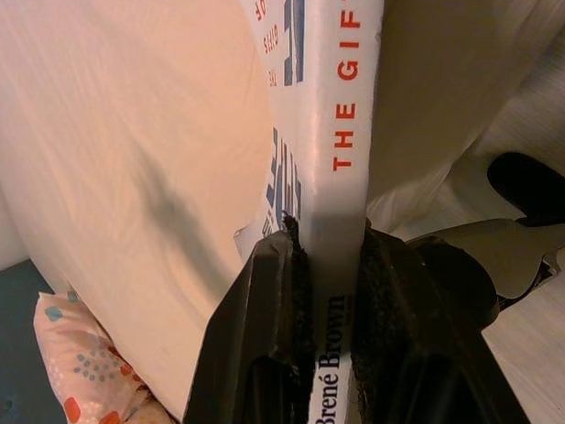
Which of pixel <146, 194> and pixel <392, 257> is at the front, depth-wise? Pixel <392, 257>.
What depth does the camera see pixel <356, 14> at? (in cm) 6.4cm.
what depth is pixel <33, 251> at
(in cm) 109.1cm.
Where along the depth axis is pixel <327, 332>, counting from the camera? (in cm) 8.3cm.
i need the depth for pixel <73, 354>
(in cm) 95.5cm.
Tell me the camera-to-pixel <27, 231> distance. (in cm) 98.3cm.
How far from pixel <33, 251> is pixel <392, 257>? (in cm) 127.2cm.
